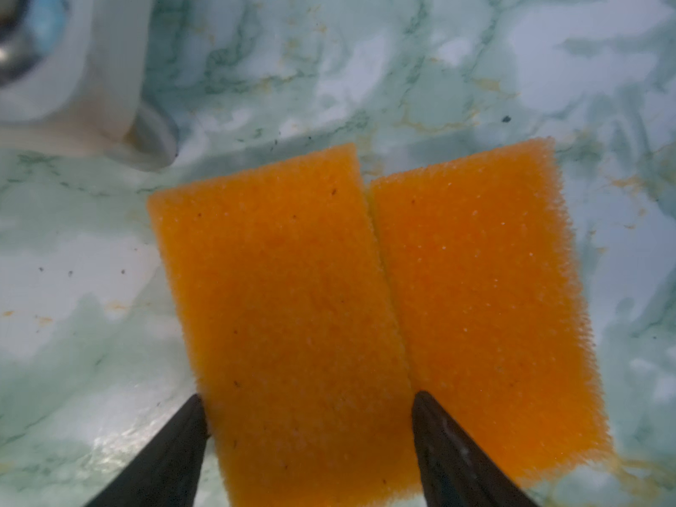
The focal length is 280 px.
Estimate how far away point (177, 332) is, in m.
0.107
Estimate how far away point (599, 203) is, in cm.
12.8
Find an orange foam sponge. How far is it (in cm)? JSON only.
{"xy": [270, 249], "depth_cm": 9.0}
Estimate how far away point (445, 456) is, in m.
0.070
